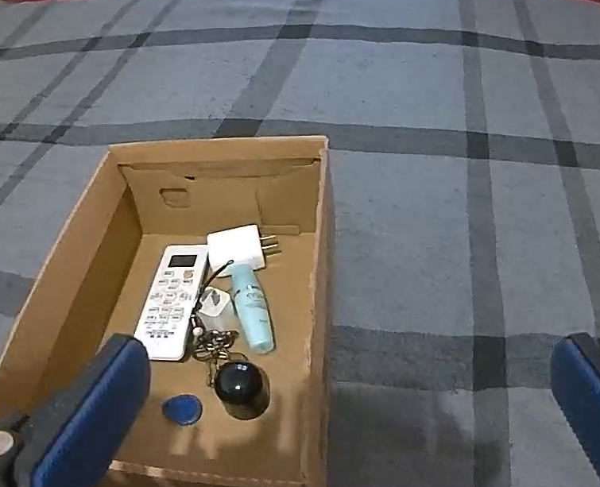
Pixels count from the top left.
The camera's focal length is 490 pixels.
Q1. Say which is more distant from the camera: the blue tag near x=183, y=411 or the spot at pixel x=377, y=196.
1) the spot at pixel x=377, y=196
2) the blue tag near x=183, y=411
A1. 1)

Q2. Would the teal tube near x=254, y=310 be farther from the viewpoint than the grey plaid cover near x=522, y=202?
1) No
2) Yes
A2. 1)

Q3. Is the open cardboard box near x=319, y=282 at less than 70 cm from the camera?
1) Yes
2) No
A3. 1)

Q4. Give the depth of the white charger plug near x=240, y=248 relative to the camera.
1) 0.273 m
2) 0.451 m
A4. 2)

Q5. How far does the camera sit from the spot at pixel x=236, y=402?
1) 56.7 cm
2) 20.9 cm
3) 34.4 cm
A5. 3)

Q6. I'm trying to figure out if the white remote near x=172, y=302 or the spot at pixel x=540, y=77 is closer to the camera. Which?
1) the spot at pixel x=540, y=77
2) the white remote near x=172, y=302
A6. 2)

